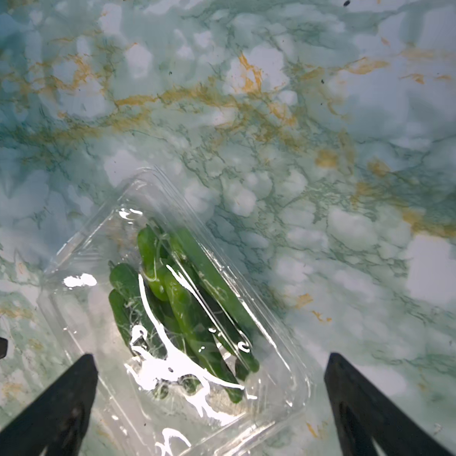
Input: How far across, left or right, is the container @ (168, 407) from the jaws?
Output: 31 millimetres to the left
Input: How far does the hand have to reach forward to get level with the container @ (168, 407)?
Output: Approx. 70 millimetres
